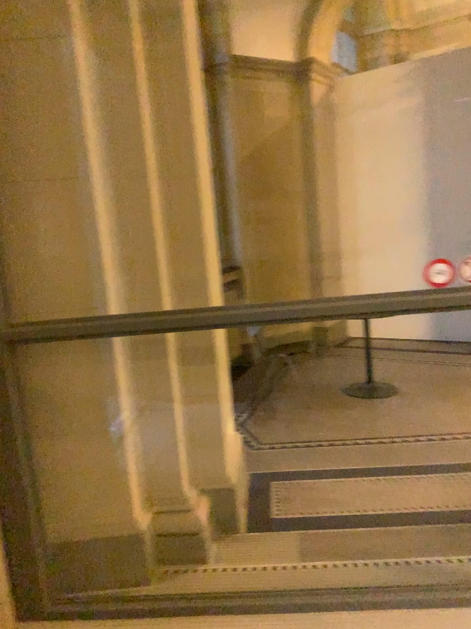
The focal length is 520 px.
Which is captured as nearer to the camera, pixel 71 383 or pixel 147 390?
pixel 71 383

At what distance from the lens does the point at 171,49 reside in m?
2.29

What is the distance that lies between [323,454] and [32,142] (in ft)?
7.81

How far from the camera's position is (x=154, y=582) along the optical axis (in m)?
2.13

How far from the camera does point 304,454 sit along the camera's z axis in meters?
3.26

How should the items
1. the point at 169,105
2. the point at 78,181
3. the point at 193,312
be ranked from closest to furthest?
the point at 193,312 < the point at 78,181 < the point at 169,105

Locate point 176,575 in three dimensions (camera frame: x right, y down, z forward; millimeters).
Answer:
(-243, 1122, 2188)

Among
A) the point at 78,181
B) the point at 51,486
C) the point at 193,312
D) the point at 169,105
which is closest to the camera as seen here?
the point at 193,312

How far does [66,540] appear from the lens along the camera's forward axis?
219 centimetres

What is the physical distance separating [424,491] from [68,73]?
2546 mm

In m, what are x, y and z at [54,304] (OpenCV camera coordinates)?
(-0.71, -0.01, 2.06)

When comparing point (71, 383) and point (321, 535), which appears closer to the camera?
point (71, 383)

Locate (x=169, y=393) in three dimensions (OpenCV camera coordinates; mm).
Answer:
(-298, 391, 2381)

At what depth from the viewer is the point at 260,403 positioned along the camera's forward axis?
4.19 m

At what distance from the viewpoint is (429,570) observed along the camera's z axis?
210cm

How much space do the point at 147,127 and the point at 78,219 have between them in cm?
53

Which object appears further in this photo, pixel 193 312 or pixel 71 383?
pixel 71 383

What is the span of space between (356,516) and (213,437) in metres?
0.79

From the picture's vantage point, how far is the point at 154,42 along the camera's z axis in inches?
90.0

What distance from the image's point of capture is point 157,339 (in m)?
2.30

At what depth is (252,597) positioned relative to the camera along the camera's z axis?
1992mm

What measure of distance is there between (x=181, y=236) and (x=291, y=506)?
1.49 m

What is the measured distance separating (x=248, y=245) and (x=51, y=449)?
46.4 inches
